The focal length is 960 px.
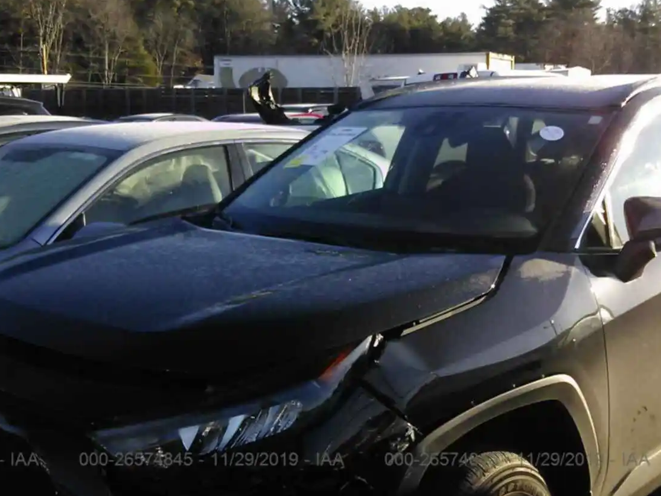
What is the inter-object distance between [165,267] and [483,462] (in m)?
1.13

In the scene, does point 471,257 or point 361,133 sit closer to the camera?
point 471,257

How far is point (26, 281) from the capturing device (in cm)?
290

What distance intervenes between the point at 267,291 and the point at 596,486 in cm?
124

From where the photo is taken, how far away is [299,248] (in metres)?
3.20

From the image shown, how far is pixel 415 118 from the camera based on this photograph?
13.2 ft

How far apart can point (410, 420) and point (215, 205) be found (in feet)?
5.95

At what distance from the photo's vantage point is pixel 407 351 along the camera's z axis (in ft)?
8.21

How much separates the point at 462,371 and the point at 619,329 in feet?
2.53

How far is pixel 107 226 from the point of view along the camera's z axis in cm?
394

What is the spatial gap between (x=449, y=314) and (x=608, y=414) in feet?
2.43

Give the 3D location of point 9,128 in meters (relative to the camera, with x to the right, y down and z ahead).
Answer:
(-2.33, -0.87, 7.06)

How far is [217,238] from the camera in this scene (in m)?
3.38

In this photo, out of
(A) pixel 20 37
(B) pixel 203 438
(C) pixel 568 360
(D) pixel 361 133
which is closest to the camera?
(B) pixel 203 438

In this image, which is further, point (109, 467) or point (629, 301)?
point (629, 301)

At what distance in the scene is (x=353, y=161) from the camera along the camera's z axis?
13.5ft

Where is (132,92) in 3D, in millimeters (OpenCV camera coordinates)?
(-10135, -7961, 49520)

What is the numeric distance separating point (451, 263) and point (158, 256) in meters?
0.95

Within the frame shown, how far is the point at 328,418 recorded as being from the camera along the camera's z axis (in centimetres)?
234

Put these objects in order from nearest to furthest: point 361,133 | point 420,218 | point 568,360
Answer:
point 568,360 < point 420,218 < point 361,133

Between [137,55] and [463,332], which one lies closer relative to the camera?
[463,332]

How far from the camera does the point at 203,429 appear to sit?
2321 millimetres

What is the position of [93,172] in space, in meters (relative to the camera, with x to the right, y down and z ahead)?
(-1.21, -0.39, 4.95)
